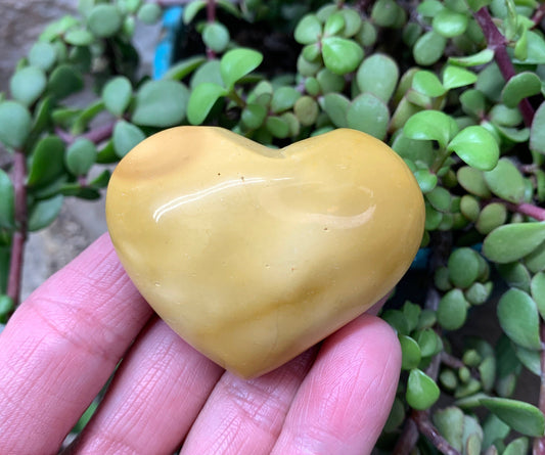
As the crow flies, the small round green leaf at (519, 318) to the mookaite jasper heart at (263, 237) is 63 mm.
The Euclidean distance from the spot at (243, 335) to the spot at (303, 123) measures 61 mm.
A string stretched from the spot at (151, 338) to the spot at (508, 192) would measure 94 mm.
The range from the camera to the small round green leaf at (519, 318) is 191 mm.
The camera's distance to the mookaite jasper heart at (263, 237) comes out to 177 mm.
